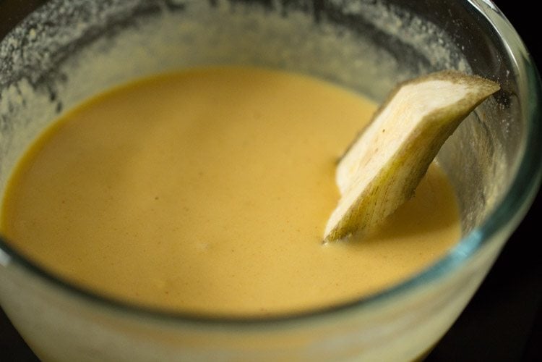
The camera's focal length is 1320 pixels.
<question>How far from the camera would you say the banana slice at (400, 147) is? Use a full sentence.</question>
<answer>The distance between the camera and the banana slice at (400, 147) comes out to 357 mm.</answer>
